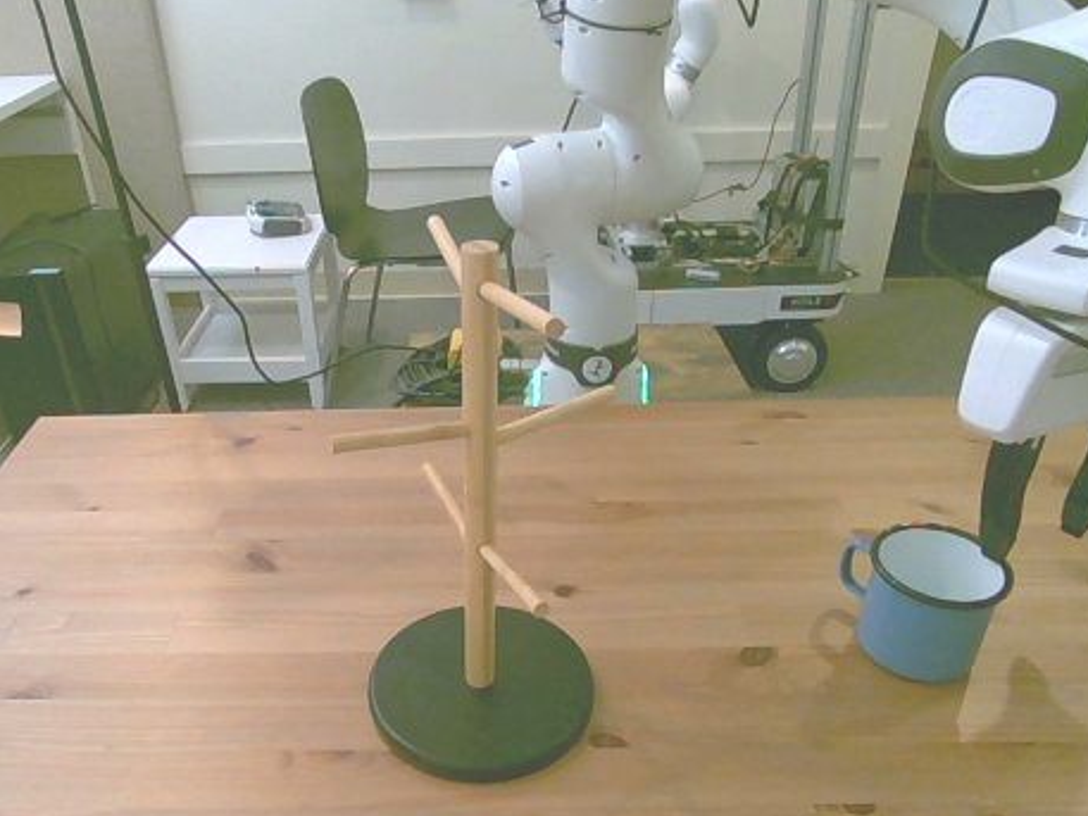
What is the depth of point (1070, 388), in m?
0.56
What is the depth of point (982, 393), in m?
0.56
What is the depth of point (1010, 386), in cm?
54.2
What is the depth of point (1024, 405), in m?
0.55
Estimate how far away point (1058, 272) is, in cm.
52.7
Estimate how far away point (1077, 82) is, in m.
0.53
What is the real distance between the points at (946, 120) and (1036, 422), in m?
0.20
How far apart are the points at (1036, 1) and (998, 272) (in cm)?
24.7
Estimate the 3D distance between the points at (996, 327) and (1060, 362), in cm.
4.3
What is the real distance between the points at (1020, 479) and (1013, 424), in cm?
5.9
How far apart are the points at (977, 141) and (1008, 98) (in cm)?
2.9
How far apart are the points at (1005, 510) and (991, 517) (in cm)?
1.3
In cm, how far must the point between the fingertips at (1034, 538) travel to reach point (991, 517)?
5.7
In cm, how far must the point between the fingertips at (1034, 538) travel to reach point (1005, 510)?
6.4
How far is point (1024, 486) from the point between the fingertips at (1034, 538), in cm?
7.4
